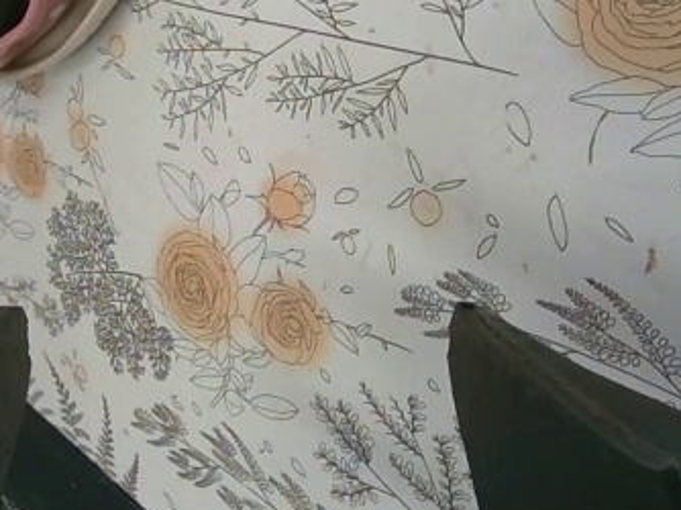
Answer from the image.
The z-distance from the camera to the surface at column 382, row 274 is 0.225 m.
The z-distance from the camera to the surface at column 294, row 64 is 0.227 m.
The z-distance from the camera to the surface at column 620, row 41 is 0.174 m.
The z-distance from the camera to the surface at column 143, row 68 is 0.267 m.
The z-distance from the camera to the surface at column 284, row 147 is 0.236 m.
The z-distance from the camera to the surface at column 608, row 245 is 0.186 m.
